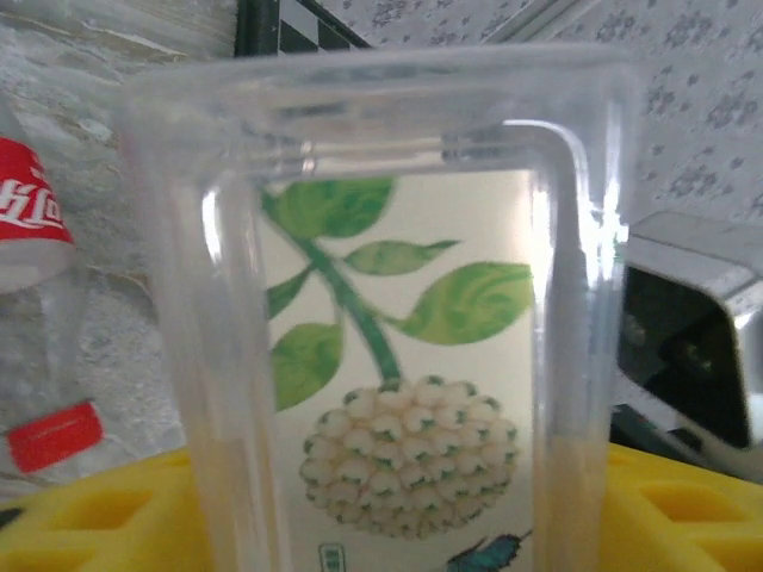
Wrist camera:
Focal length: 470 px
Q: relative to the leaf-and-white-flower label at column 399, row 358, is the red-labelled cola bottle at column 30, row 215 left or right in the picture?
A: Left.
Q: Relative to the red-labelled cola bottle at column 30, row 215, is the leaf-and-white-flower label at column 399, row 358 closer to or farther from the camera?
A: Closer.
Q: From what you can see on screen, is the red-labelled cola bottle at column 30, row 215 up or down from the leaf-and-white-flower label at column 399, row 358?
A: Up.
